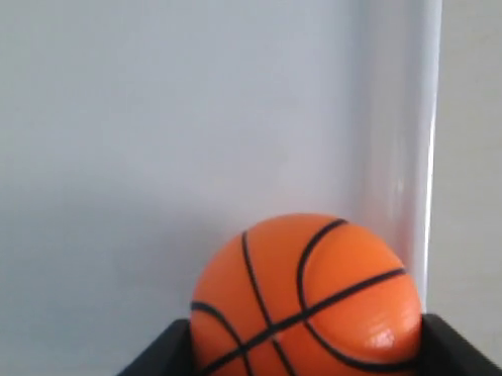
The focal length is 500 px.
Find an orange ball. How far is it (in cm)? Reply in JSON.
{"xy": [306, 312], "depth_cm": 9.9}
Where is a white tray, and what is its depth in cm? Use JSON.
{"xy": [151, 126], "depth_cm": 14.9}
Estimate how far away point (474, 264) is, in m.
0.164
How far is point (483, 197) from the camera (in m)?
0.161
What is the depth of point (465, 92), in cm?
15.6
